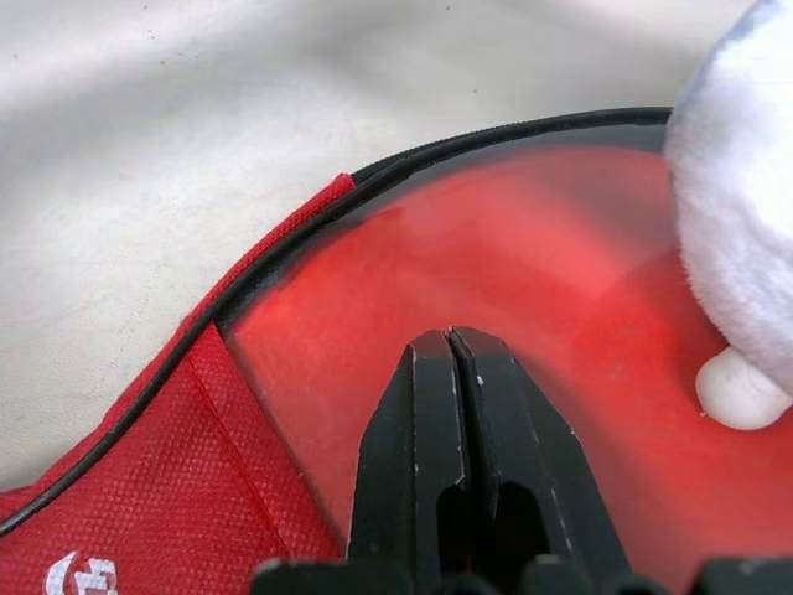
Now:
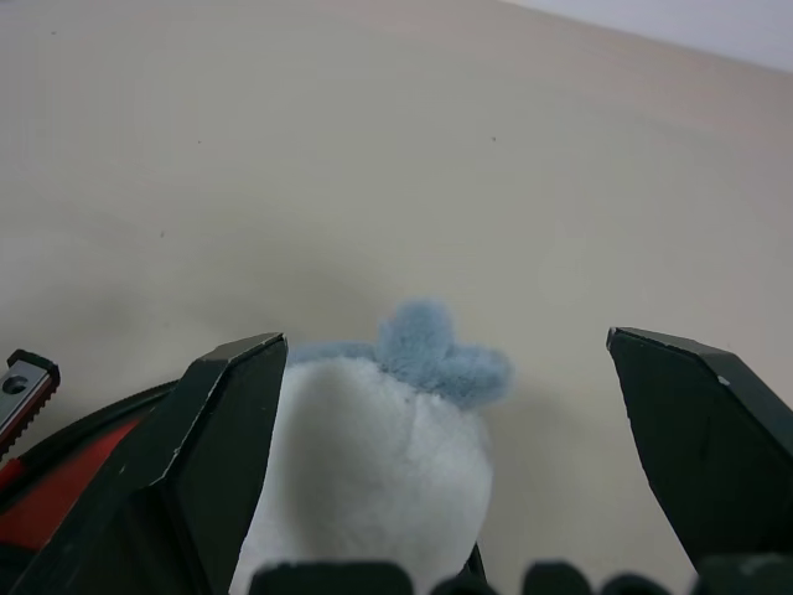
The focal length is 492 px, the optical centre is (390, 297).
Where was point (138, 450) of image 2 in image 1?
on the gripper
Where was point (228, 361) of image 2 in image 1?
on the gripper
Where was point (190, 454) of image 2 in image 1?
on the gripper
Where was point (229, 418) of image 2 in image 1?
on the gripper
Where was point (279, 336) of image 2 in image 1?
on the gripper
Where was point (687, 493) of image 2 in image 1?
on the gripper
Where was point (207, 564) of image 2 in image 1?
on the gripper
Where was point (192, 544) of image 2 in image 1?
on the gripper
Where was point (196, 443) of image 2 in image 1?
on the gripper
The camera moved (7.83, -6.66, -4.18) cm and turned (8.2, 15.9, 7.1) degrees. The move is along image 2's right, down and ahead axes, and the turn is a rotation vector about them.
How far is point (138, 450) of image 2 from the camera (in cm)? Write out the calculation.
Match in image 1: it moves with the camera, so can't triangulate
Depth by eye ~ 6.0 cm
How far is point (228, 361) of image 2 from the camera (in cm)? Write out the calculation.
Match in image 1: it moves with the camera, so can't triangulate
Depth by eye ~ 7.7 cm
